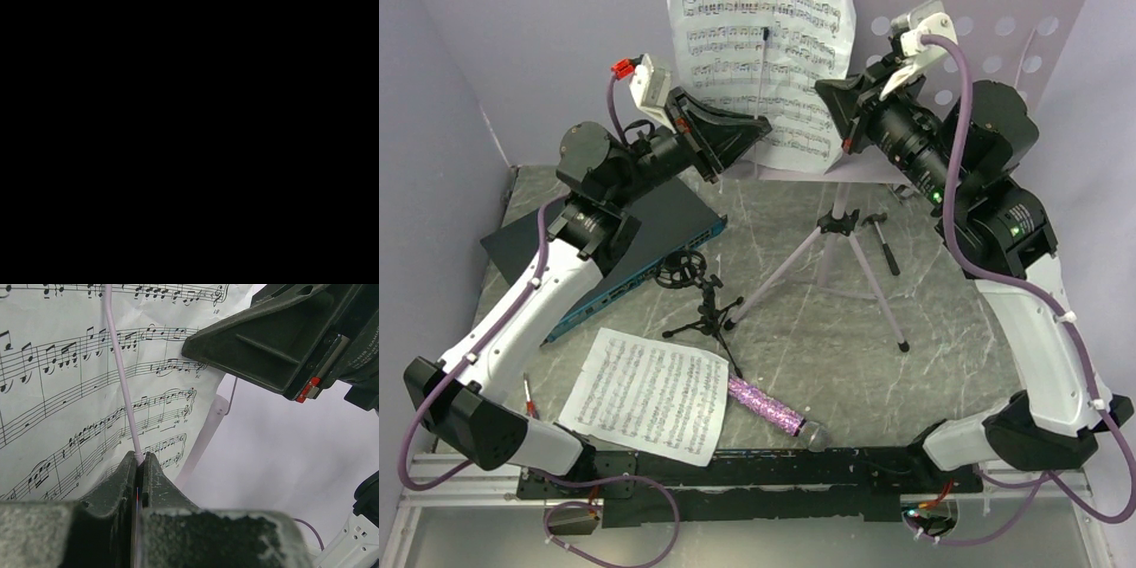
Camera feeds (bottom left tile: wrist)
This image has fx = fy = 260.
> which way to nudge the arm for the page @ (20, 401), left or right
Left
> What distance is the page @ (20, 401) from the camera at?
4.2 inches
